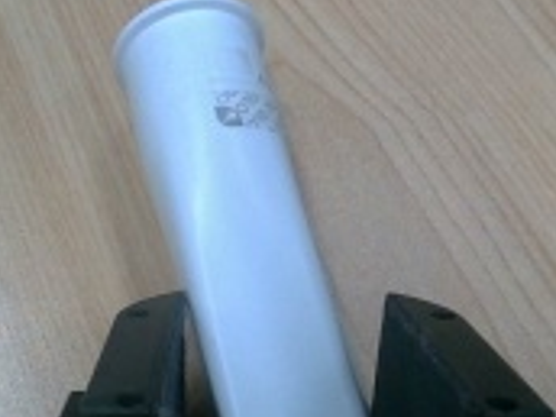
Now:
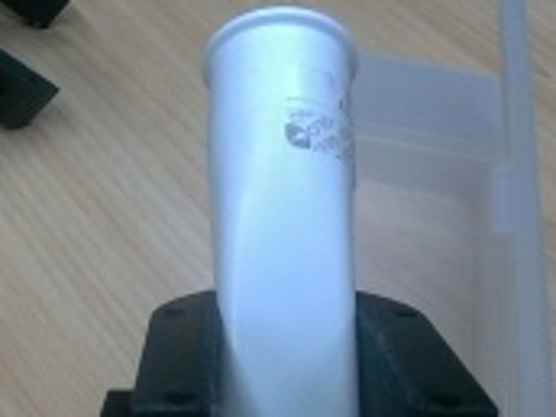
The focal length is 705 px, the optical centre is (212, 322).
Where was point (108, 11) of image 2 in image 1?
out of view
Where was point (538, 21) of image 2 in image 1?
out of view
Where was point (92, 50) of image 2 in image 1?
out of view
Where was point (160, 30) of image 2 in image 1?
out of view
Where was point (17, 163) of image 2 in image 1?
out of view
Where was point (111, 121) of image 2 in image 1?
out of view
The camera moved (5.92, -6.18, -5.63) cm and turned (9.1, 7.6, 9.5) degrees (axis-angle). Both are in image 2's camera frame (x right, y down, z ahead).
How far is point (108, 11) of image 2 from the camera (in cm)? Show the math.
Same point in image 1: out of view, so can't triangulate
Depth ~ 31.7 cm
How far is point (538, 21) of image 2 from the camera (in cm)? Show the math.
Same point in image 1: out of view, so can't triangulate
Depth ~ 33.4 cm
